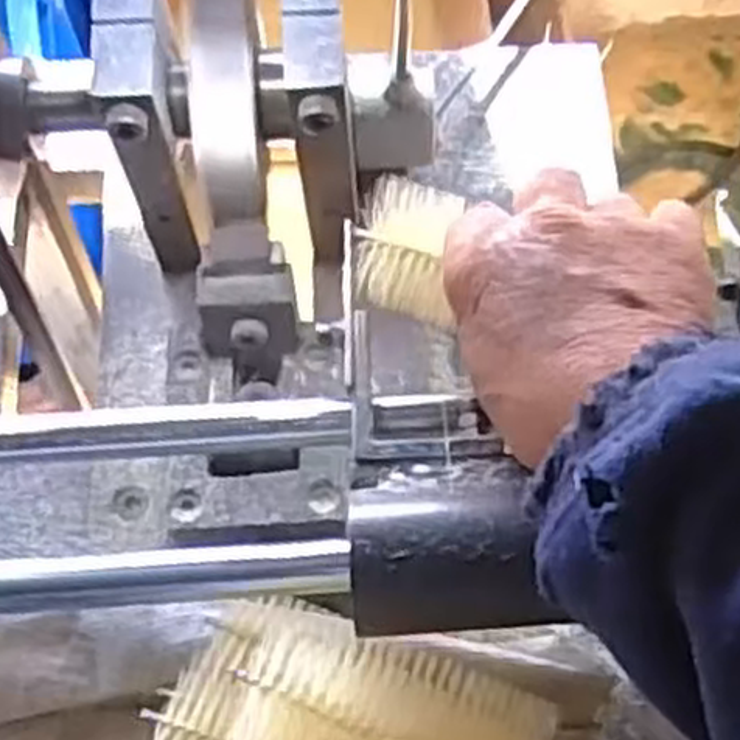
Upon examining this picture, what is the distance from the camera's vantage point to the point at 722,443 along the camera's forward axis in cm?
27.9

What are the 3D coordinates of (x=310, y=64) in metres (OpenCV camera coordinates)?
(-0.020, -0.102, 0.399)

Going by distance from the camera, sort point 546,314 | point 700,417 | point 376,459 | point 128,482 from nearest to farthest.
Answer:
point 700,417 → point 546,314 → point 376,459 → point 128,482

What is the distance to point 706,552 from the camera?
11.05 inches

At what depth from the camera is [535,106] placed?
22.01 inches

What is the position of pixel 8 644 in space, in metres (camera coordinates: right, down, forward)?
(-0.126, 0.096, 0.423)

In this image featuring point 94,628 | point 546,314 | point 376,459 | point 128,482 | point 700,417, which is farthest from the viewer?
point 128,482

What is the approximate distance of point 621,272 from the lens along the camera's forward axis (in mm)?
338

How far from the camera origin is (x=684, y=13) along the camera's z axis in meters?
1.342

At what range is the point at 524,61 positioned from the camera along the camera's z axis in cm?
56.8

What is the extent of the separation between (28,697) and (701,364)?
0.873ft

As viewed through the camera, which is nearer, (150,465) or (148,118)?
(148,118)

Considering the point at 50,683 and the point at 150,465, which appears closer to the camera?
the point at 50,683

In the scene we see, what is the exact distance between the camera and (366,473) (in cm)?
36.7

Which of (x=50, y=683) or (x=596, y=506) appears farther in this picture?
(x=50, y=683)

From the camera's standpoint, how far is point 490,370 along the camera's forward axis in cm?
34.0

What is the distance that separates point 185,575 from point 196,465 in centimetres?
6.5

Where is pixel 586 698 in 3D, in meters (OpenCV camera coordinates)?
(0.075, 0.113, 0.402)

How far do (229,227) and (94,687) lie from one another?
17.2 centimetres

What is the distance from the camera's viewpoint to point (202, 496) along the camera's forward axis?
17.25 inches

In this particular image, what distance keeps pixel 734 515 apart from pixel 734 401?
0.090 ft

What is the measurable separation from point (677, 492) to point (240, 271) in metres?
0.213
